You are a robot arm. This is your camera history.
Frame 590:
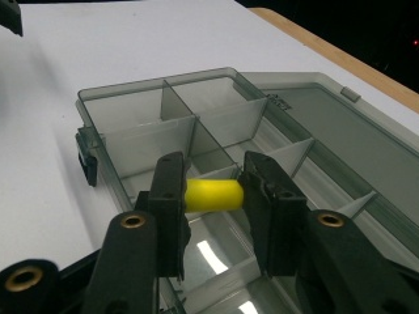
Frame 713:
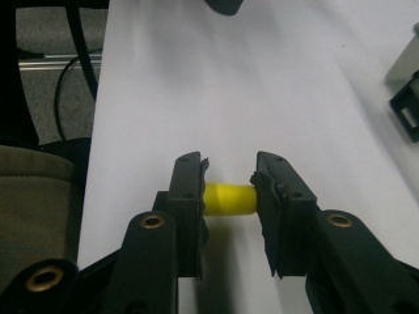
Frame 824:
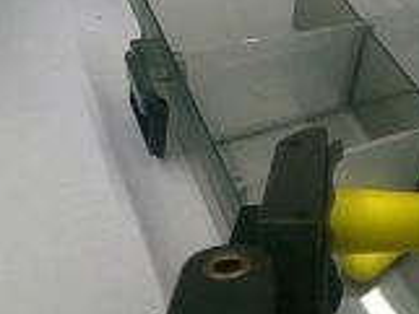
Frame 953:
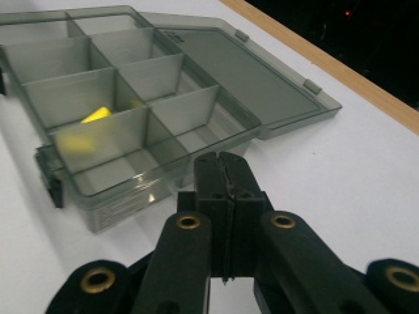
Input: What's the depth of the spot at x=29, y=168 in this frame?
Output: approximately 18.1 centimetres
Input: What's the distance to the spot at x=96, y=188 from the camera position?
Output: approximately 18.2 centimetres
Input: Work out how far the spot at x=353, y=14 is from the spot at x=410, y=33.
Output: approximately 33.3 centimetres
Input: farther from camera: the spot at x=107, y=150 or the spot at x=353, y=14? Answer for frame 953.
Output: the spot at x=353, y=14
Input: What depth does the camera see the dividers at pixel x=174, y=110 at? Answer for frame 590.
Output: approximately 21.0 centimetres
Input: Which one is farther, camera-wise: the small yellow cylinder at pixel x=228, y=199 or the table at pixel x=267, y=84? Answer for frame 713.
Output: the table
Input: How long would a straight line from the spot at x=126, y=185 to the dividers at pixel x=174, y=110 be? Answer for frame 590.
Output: approximately 6.5 centimetres
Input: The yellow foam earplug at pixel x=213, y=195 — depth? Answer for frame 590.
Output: approximately 9.9 centimetres
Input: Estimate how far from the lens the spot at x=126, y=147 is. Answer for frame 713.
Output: approximately 13.8 centimetres
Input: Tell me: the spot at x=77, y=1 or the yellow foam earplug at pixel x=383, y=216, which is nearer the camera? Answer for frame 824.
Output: the yellow foam earplug at pixel x=383, y=216
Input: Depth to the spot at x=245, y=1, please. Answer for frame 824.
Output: approximately 21.6 centimetres
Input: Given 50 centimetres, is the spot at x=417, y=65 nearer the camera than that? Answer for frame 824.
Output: yes
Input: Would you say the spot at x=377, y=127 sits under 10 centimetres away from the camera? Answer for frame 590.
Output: no
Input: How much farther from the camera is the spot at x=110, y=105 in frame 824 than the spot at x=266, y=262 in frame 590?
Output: 13.6 centimetres
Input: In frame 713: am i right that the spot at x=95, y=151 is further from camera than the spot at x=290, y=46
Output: no
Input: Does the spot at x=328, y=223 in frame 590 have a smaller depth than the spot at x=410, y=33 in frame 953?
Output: yes
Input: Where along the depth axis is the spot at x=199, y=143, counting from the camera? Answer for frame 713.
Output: approximately 14.3 centimetres
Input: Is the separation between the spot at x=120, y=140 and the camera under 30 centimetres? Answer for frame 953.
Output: yes
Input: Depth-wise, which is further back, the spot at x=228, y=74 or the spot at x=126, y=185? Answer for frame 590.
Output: the spot at x=228, y=74
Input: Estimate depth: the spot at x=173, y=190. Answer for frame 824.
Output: approximately 19.0 centimetres
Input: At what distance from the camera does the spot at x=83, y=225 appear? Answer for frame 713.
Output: approximately 11.6 centimetres
